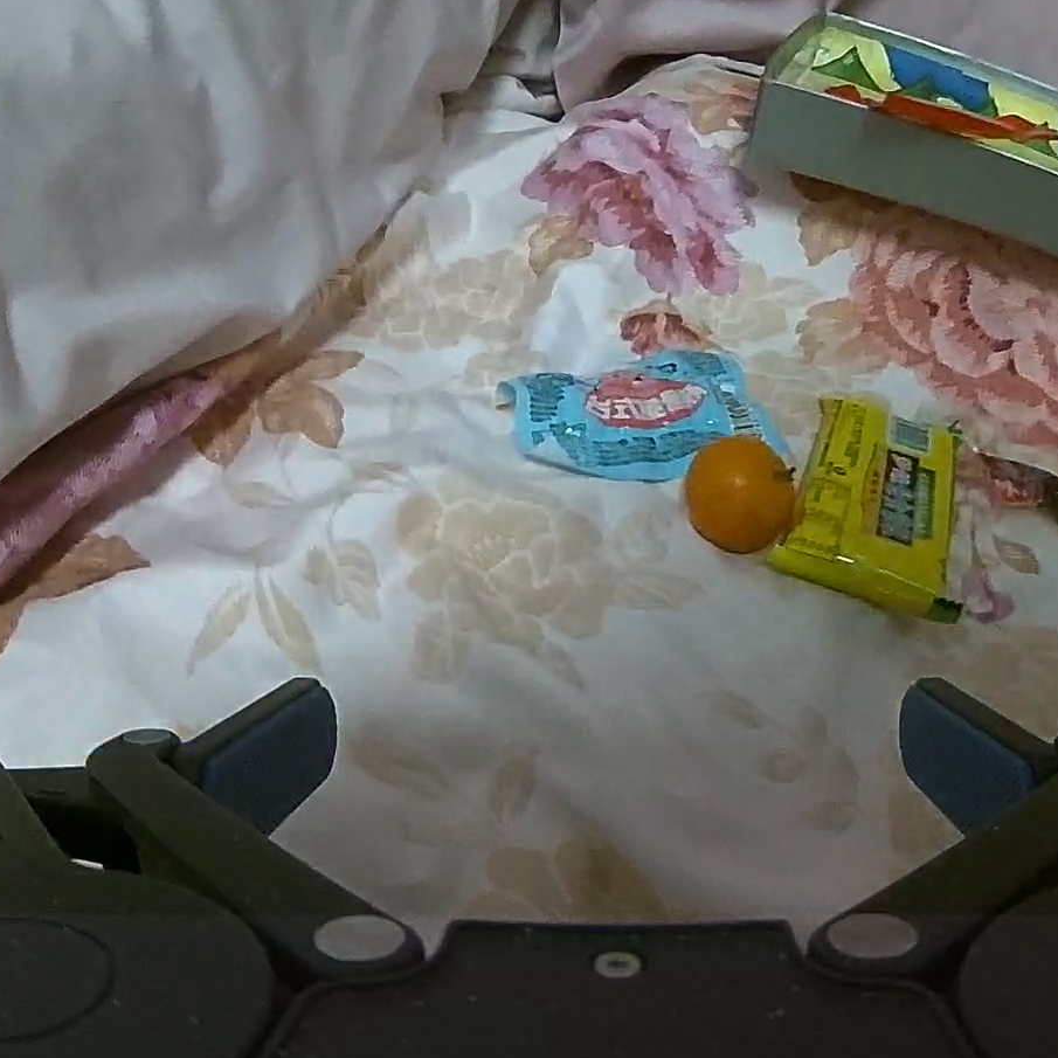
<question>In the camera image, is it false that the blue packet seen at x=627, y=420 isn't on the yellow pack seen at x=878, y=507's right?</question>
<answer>no</answer>
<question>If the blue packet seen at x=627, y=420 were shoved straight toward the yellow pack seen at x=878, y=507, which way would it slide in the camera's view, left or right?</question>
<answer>right</answer>
